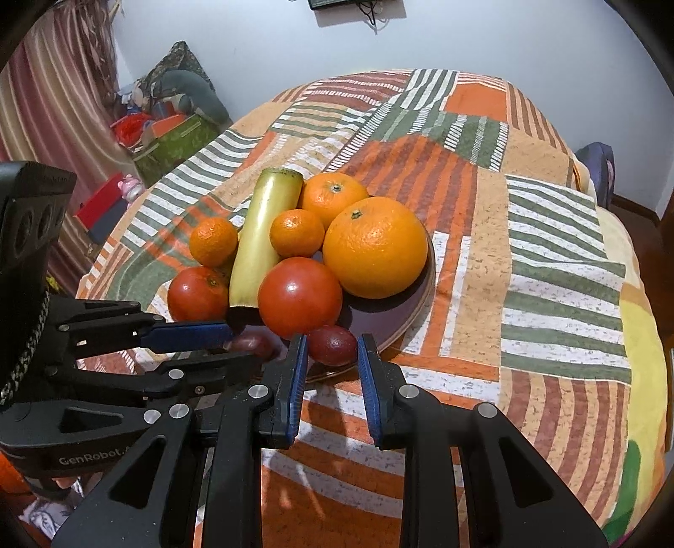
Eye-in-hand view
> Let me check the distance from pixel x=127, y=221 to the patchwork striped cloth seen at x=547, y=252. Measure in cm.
56.0
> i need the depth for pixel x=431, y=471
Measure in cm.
4.5
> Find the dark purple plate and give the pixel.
x=421, y=290
